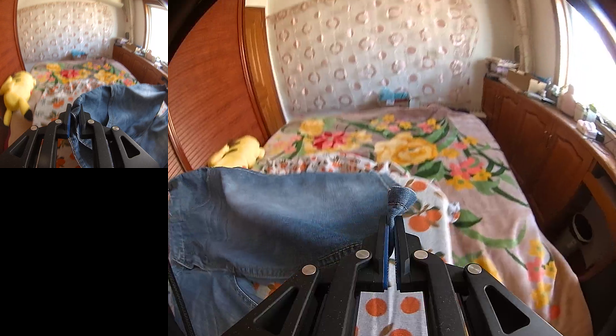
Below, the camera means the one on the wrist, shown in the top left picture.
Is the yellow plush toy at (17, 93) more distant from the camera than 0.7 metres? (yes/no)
no
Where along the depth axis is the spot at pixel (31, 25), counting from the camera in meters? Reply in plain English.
The distance between the camera and the spot at pixel (31, 25) comes out to 1.047 metres.
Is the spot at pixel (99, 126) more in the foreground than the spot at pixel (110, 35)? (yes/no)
yes
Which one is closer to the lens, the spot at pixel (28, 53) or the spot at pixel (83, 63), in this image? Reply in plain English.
Comparing the spot at pixel (28, 53) and the spot at pixel (83, 63), the smaller distance from the camera belongs to the spot at pixel (83, 63).
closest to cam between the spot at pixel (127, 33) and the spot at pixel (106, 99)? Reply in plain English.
Of the spot at pixel (127, 33) and the spot at pixel (106, 99), the one in front from the camera's view is the spot at pixel (106, 99).
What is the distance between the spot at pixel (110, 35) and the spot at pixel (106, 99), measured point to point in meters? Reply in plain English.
The direct distance between the spot at pixel (110, 35) and the spot at pixel (106, 99) works out to 2.029 metres.
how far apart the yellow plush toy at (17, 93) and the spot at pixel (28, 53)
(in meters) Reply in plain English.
The actual distance between the yellow plush toy at (17, 93) and the spot at pixel (28, 53) is close to 1.550 metres.
